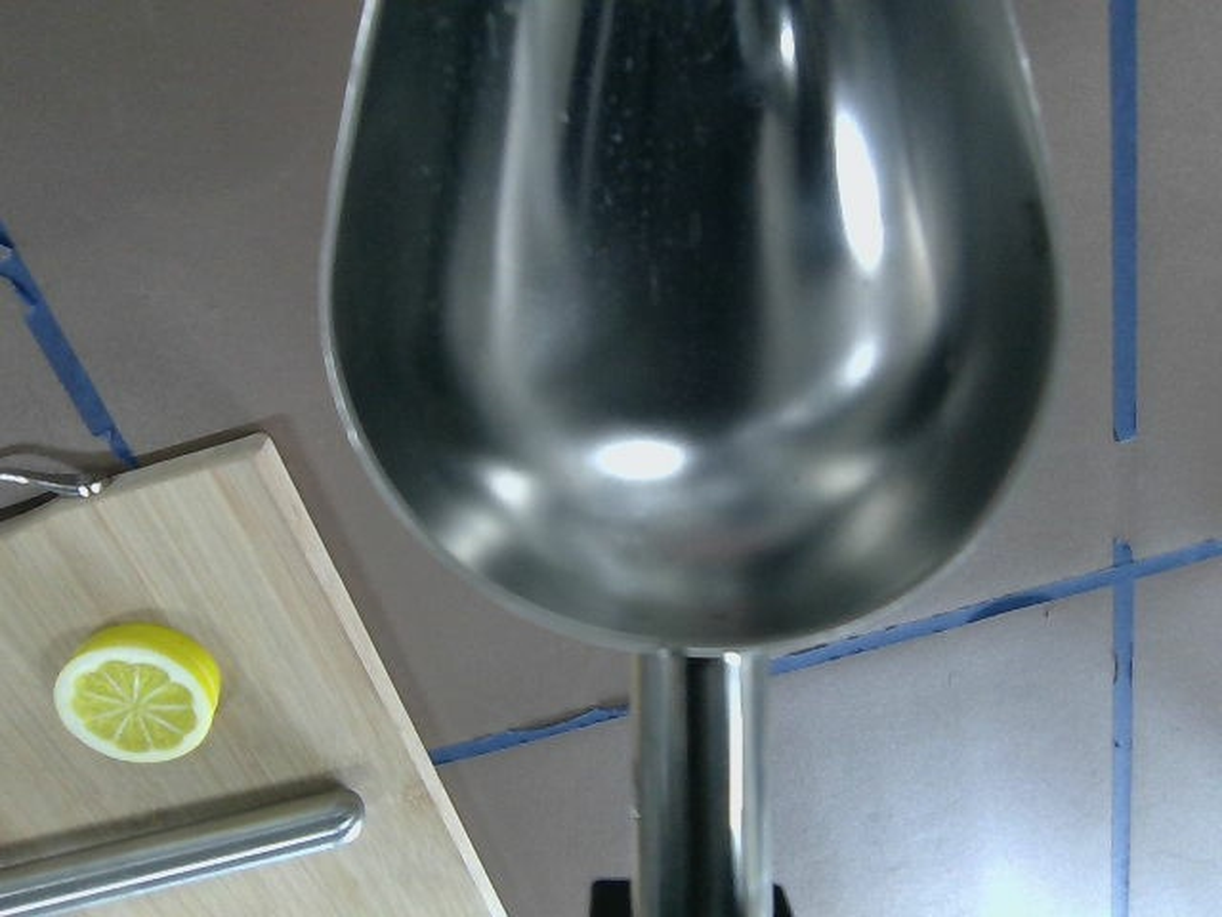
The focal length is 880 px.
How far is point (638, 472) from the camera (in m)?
0.110
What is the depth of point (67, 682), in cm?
34.1
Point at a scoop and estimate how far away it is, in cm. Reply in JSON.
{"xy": [690, 277], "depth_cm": 12.6}
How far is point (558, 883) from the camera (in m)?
0.465
